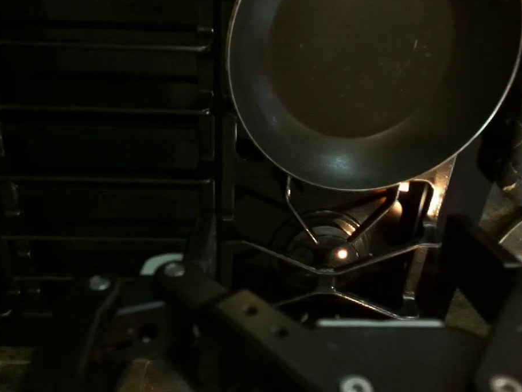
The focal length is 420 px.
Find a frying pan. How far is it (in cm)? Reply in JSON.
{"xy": [373, 59], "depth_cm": 32.3}
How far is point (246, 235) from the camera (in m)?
0.446
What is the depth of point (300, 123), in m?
0.349
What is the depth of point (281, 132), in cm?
34.1
